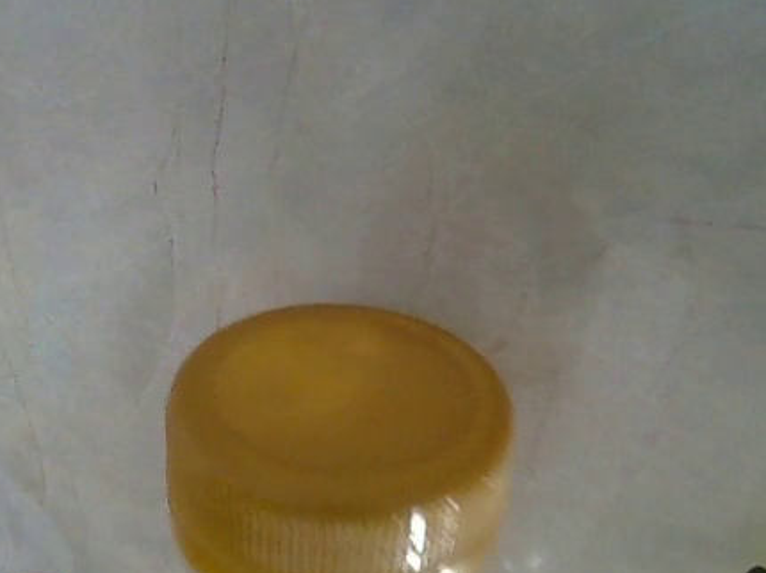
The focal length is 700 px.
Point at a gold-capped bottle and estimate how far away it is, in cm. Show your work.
Location: (337, 435)
Edges: (175, 534), (494, 546)
Size in pixels = √((494 - 175)² + (546 - 534)²) = 319 px
True size ≈ 3.4 cm
Depth = focal length · true size / size in pixels = 700 · 3.4 / 319 = 7.5 cm
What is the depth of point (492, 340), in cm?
9.6
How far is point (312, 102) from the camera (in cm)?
8.9
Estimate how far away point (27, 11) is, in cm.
10.1
